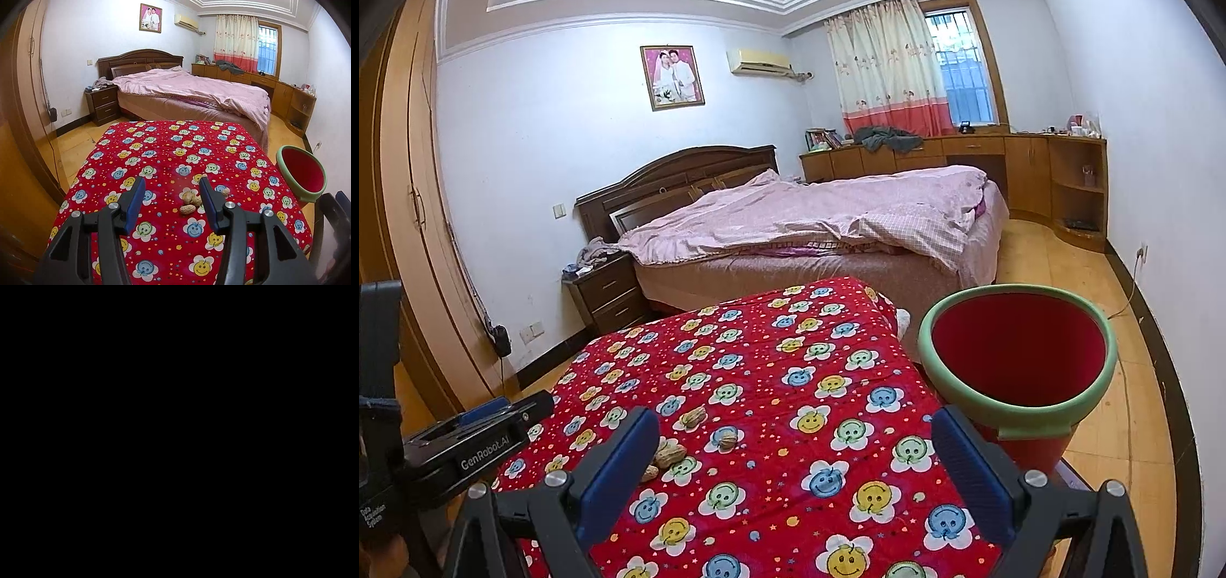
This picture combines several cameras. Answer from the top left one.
(1) Tell me the distance between the camera and the red flowered tablecloth near (167, 153). (Unit: meters) Just the number.
Solution: 0.38
(2) please estimate depth for the pink quilt near (193, 92)
(Unit: meters) Just the number.
Solution: 1.18
(3) Need depth of the walnut-like shell near (226, 191) from the camera. (Unit: meters) Just the number.
Solution: 0.25
